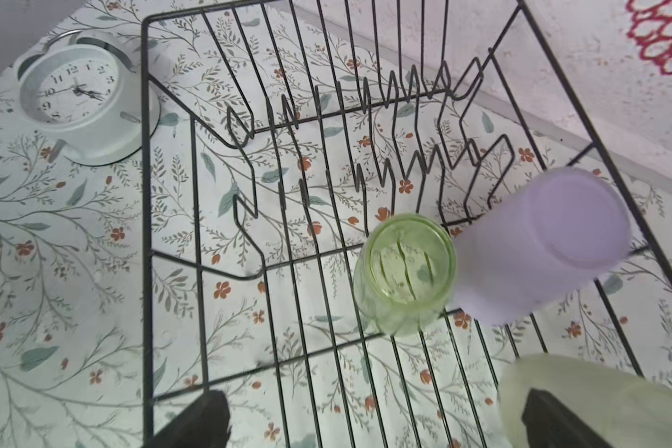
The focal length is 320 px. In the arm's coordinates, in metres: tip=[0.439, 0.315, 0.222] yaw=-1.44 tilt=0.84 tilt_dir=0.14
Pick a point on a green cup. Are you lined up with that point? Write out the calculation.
Green cup: pixel (404, 276)
Spot straight below the gripper: (376, 377)
Gap right in the picture: about 0.018 m
Gap up in the picture: about 0.059 m
Picture right, in the arm's axes = (cos(yaw), sin(yaw)) = (cos(-1.44), sin(-1.44)) = (0.130, -0.991)
Picture up, in the arm's axes = (-sin(yaw), cos(yaw)) = (0.991, 0.130)
Move = gap right * picture right + gap up * picture up = 0.018 * (0.130, -0.991) + 0.059 * (0.991, 0.130) = (0.061, -0.010) m
Goal = tip + move = (0.439, 0.315) + (0.061, -0.010) = (0.500, 0.305) m
Distance to move = sqrt(0.061^2 + (-0.010)^2) = 0.062 m
Lined up (within 0.02 m)? 0.062 >= 0.02, so no
